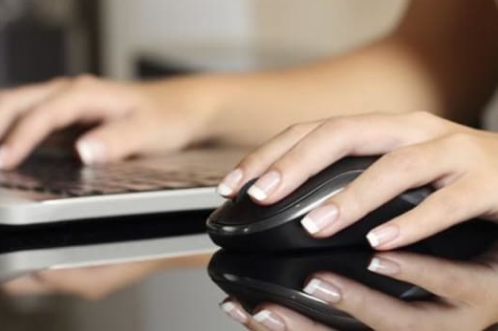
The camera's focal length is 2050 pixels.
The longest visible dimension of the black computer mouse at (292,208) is 9.3 centimeters.
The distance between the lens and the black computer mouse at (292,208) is 82.9 centimeters.
